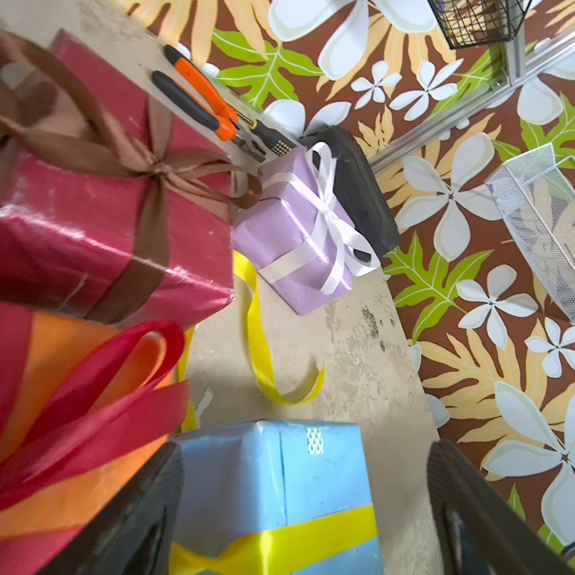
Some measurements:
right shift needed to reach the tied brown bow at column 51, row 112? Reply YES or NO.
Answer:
NO
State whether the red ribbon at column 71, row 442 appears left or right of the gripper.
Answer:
left
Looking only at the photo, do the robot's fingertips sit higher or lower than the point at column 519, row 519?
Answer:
higher
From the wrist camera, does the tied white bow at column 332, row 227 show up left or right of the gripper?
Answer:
right
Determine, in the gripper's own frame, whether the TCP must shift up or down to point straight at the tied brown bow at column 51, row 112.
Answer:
up
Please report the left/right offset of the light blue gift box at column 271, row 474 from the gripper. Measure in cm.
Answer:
2.3 to the left
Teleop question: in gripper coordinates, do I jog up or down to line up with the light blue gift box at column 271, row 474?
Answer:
down
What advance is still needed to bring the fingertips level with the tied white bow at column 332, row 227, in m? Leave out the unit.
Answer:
0.300
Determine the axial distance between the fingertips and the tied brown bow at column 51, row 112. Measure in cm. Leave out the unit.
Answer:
11.7
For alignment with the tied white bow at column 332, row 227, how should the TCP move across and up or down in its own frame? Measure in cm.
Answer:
2.3 to the right, 4.8 down
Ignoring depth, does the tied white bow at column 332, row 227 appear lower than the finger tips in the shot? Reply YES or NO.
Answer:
NO
